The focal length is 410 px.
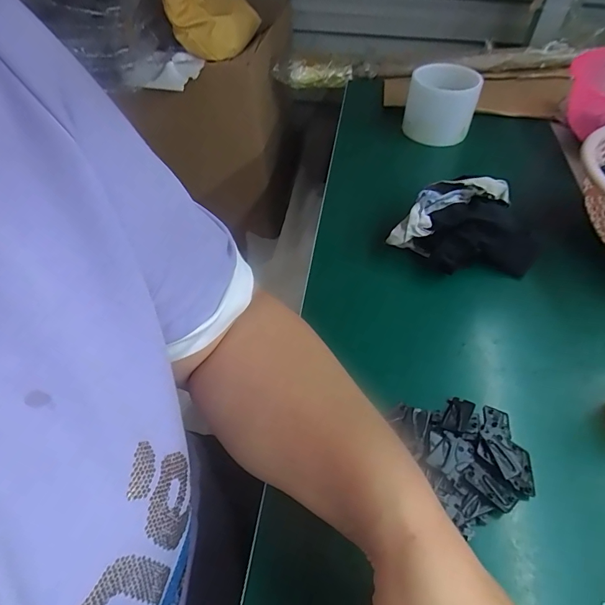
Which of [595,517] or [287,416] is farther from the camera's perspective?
[595,517]

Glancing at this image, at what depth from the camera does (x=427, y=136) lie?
1.769 feet

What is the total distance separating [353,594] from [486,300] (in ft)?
0.924

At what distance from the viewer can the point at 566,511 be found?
269mm

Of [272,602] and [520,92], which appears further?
[520,92]

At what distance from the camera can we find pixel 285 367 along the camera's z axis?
258mm

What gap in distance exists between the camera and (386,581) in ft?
0.575

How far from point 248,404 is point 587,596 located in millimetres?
228

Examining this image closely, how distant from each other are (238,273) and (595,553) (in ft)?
0.940

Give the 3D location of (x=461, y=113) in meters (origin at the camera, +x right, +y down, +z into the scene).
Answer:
(0.200, -0.237, 0.509)

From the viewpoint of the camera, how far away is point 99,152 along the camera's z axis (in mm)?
168

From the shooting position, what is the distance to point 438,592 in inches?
6.53

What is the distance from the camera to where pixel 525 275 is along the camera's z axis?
388 millimetres

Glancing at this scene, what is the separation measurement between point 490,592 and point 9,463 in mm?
198

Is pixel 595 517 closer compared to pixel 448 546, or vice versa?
pixel 448 546

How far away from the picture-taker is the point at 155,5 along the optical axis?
577mm

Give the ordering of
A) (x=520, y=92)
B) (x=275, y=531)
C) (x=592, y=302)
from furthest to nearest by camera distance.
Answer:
(x=520, y=92), (x=592, y=302), (x=275, y=531)

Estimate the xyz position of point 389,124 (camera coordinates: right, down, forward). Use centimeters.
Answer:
(12.7, -26.1, 59.7)

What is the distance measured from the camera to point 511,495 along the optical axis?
10.44 inches

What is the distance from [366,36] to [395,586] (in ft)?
3.081

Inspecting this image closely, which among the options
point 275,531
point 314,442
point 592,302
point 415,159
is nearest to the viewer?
point 314,442

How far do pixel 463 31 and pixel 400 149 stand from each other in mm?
385

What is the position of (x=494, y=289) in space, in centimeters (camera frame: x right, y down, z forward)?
(18.3, -1.2, 38.8)
